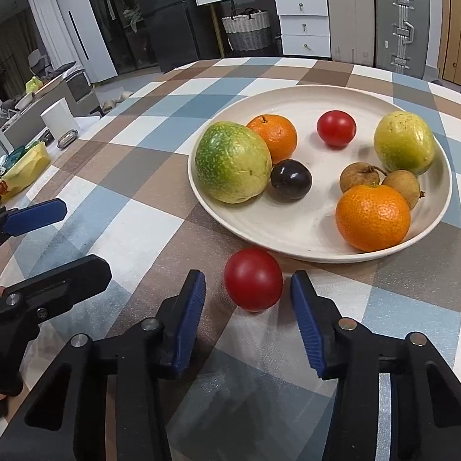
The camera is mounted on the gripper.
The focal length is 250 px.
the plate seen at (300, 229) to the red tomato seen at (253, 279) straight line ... 5 centimetres
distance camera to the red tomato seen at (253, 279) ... 11 centimetres
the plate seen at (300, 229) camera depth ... 15 centimetres
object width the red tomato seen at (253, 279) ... 3 centimetres
